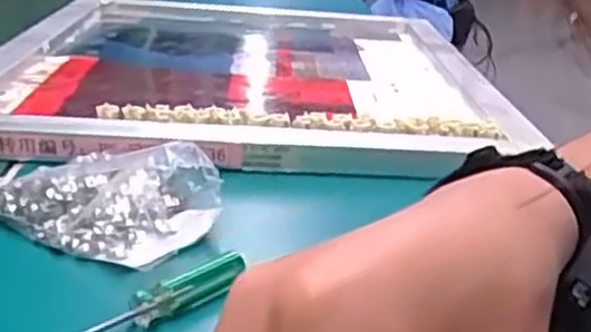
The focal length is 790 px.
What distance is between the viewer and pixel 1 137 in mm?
479

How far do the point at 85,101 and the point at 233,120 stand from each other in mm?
139

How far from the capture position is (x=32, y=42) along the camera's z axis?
694mm

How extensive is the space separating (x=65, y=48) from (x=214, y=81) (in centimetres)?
15.2

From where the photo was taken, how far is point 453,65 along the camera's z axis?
724 millimetres

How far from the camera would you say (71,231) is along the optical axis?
394mm

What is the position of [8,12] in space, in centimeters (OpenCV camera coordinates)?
(-34.5, -18.6, 99.4)

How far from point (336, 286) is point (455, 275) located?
3.7 cm

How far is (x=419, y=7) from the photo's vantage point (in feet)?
5.85

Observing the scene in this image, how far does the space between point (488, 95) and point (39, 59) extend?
366mm

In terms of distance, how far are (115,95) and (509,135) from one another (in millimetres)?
304

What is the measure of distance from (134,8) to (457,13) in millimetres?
1141

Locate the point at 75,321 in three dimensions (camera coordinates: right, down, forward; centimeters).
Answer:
(-9.0, 6.4, 33.6)

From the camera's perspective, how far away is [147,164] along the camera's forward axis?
1.484 ft

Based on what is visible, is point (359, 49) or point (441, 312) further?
point (359, 49)

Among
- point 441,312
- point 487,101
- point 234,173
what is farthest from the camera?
point 487,101

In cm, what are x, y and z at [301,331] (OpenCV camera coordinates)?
(0.1, 3.6, 17.2)

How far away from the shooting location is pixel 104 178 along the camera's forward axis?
1.421 feet

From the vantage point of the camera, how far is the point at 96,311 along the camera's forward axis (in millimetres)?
347

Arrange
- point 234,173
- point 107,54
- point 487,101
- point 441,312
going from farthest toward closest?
point 107,54 → point 487,101 → point 234,173 → point 441,312

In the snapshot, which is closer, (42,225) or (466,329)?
(466,329)

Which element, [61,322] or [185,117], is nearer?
[61,322]

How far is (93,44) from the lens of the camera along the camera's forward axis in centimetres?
75.1
